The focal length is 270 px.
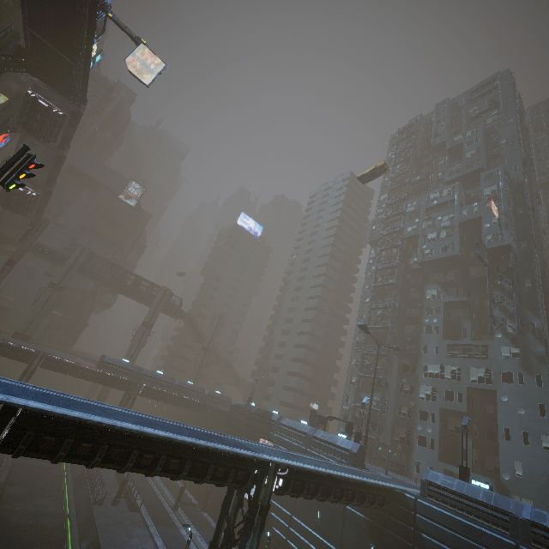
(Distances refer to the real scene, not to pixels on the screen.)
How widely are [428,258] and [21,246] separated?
62.9 metres

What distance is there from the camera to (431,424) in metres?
34.9

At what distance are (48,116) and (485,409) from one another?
64.1 metres

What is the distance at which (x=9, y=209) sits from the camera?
1581 inches

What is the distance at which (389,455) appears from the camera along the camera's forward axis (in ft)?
124

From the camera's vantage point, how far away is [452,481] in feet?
67.6

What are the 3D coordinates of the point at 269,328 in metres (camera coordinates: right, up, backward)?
(-1.25, -14.16, -72.50)

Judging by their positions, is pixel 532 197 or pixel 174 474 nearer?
pixel 174 474

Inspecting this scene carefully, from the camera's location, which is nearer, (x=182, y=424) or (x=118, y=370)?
(x=182, y=424)

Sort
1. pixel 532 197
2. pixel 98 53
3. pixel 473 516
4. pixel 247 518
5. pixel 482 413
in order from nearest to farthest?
1. pixel 247 518
2. pixel 473 516
3. pixel 98 53
4. pixel 482 413
5. pixel 532 197

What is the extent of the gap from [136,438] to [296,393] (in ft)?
161

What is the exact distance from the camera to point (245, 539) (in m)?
14.9

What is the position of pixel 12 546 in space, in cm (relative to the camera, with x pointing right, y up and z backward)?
(-2108, -2191, -2208)

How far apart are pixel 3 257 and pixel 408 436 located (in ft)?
263

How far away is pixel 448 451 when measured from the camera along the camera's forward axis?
3356cm

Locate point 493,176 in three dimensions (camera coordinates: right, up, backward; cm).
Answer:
(3378, 1514, -4231)

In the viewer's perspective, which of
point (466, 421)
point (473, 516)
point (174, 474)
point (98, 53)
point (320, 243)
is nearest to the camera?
point (174, 474)

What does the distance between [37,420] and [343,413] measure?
1711 inches

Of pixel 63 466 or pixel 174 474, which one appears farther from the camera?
pixel 63 466

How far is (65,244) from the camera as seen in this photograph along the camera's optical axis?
2406 inches

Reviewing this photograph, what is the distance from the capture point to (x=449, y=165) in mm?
54031

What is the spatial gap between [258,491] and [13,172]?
21424 mm

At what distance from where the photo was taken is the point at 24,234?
4269 centimetres
